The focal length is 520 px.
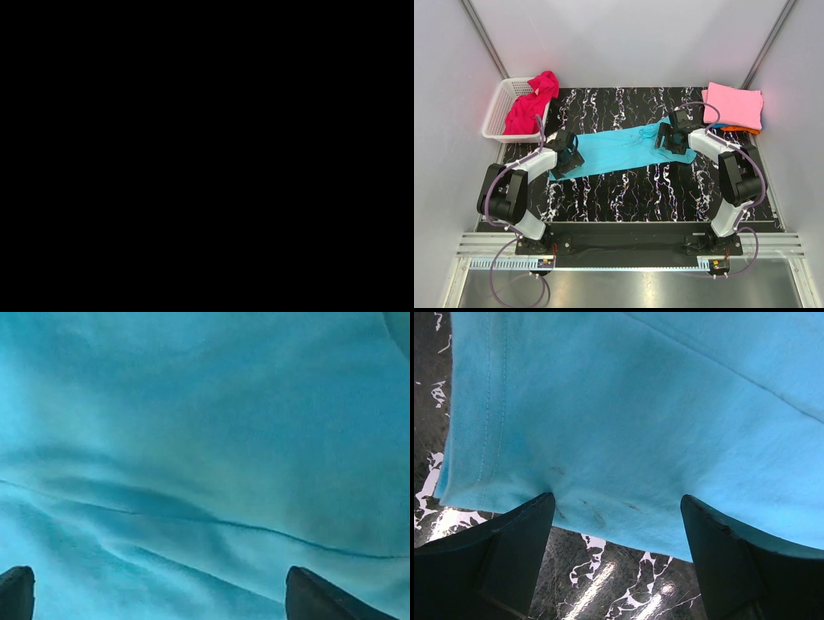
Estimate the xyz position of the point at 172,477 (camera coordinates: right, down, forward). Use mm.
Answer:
(-11, 4, 171)

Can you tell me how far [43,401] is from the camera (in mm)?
171

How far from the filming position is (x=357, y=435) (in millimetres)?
162

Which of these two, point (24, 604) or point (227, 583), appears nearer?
point (24, 604)

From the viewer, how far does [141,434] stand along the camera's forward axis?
169 mm

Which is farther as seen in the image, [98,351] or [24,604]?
[98,351]

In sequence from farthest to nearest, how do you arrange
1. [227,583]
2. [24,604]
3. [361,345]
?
[227,583] → [361,345] → [24,604]

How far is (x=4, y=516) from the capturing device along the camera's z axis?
191mm

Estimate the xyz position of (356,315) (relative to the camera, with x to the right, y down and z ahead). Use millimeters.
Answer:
(42, -42, 154)

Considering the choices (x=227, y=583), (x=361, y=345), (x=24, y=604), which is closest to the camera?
(x=24, y=604)

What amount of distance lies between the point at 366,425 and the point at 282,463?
0.027 meters

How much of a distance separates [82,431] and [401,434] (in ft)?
0.327

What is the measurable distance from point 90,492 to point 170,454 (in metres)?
0.033

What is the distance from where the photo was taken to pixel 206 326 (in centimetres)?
16.0

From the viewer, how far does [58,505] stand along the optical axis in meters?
0.184

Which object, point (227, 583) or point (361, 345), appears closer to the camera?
point (361, 345)

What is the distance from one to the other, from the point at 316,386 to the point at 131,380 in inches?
2.23

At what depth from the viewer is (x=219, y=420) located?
0.164m

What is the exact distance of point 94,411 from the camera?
6.65 inches

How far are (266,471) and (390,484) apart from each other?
38 millimetres

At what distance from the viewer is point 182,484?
171 mm

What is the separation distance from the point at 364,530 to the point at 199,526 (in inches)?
2.10

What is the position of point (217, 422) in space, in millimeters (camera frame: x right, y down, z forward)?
(4, -13, 164)
